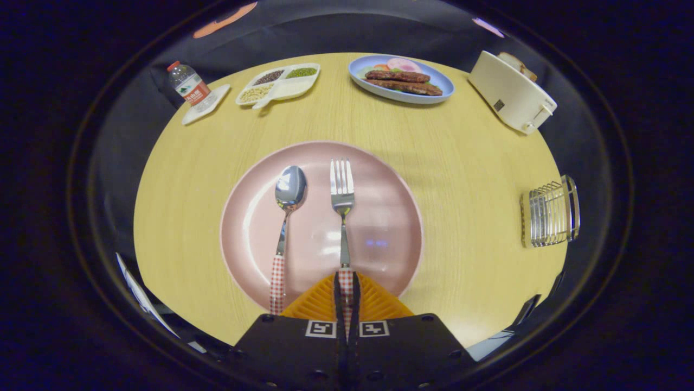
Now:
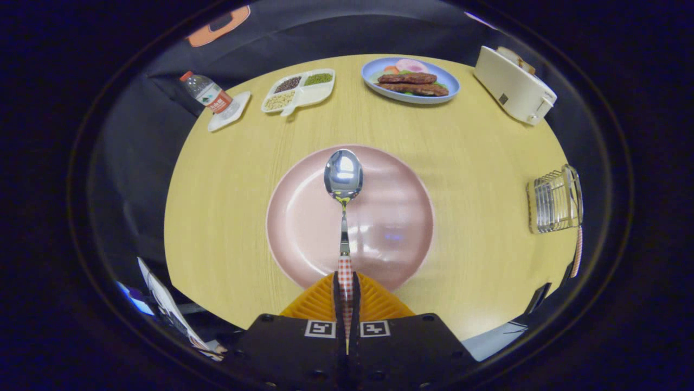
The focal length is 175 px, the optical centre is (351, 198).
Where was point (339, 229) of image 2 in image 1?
[307, 239]
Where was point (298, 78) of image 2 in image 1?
[281, 71]
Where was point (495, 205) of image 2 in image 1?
[486, 214]
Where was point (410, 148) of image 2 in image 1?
[394, 148]
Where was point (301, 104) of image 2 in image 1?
[277, 97]
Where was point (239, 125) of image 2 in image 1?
[213, 118]
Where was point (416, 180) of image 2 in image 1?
[399, 182]
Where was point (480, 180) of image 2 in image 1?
[470, 186]
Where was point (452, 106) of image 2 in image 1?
[444, 108]
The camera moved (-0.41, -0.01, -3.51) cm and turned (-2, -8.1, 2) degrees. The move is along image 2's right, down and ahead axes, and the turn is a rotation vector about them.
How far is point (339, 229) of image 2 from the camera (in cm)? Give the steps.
In image 1: (307, 239)
Lens distortion: too large to triangulate
Estimated depth ≈ 21.2 cm
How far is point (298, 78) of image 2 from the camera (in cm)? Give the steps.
In image 1: (281, 71)
Lens distortion: too large to triangulate
Estimated depth ≈ 29.8 cm
